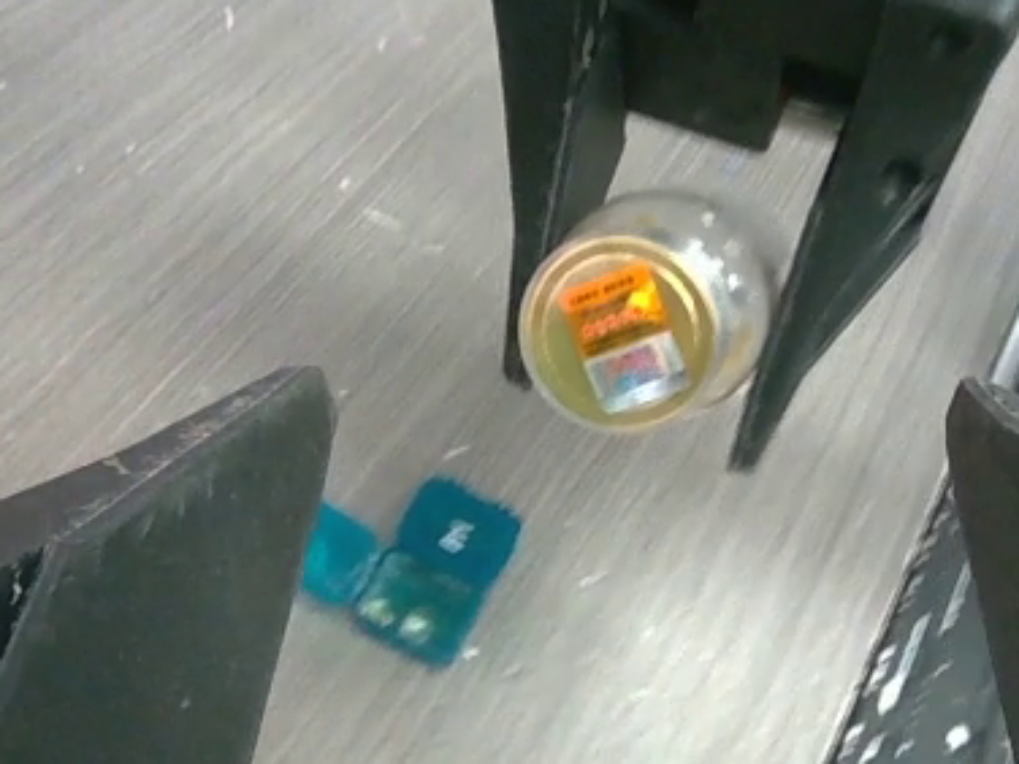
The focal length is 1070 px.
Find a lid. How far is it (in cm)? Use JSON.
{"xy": [616, 326], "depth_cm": 20.0}
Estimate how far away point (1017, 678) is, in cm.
12.1
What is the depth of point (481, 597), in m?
0.36
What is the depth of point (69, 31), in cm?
48.0
